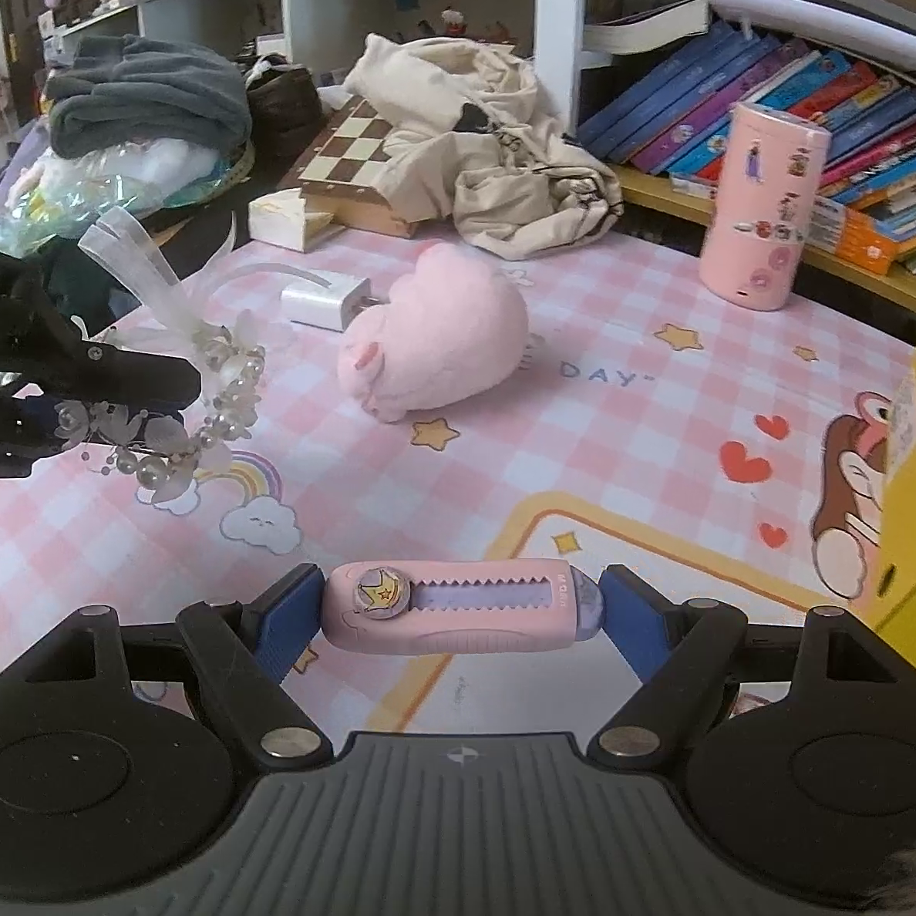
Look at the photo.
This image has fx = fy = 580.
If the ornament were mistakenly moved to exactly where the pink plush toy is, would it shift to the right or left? right
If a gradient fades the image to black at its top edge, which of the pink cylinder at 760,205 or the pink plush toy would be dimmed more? the pink cylinder
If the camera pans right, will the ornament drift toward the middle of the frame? no
